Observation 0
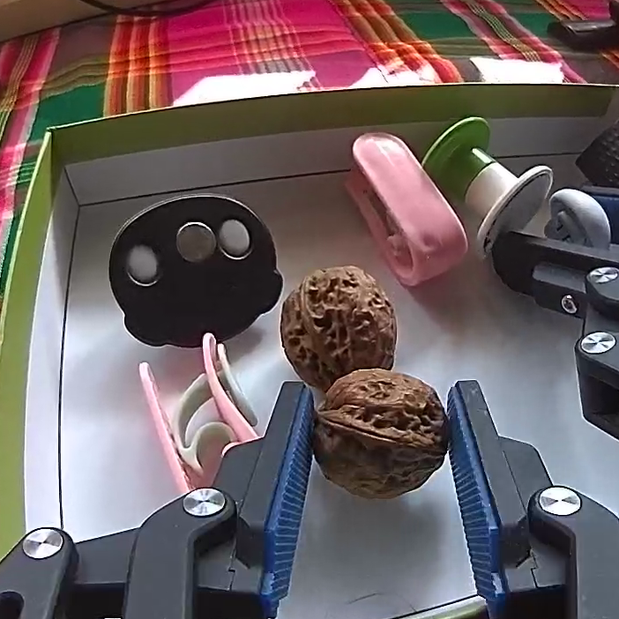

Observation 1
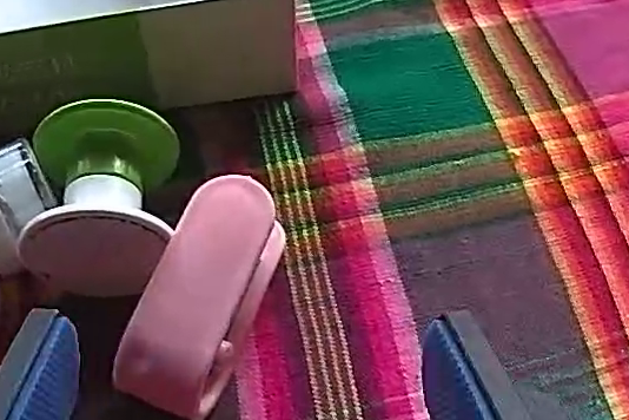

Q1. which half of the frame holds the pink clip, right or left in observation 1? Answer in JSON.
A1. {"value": "left"}

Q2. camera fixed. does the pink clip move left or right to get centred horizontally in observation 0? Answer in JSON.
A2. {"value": "left"}

